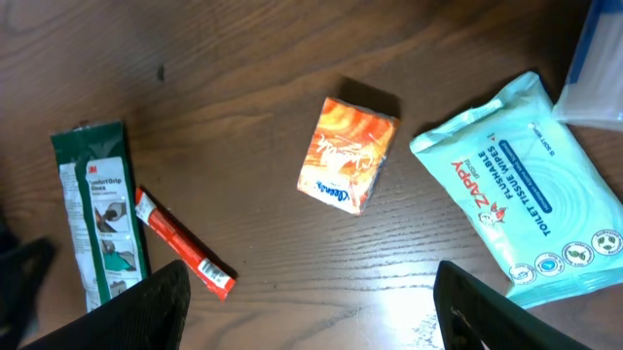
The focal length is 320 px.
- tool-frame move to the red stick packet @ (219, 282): Left: 0.091 m, down: 0.162 m and forward: 0.173 m
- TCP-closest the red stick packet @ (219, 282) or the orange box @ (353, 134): The orange box
